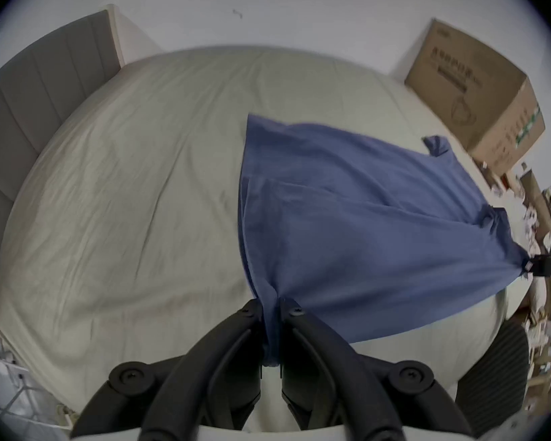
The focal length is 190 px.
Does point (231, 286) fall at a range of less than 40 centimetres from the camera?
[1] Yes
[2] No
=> [1]
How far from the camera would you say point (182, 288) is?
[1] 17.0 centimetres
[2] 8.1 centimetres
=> [1]
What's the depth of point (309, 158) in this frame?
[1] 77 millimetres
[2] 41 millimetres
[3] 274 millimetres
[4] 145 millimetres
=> [3]
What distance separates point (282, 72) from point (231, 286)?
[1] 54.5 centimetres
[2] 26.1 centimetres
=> [1]
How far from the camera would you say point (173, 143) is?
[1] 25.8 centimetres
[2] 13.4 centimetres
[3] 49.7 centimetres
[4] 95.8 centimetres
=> [1]
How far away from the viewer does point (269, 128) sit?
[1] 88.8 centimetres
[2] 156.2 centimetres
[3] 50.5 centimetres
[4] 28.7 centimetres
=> [4]
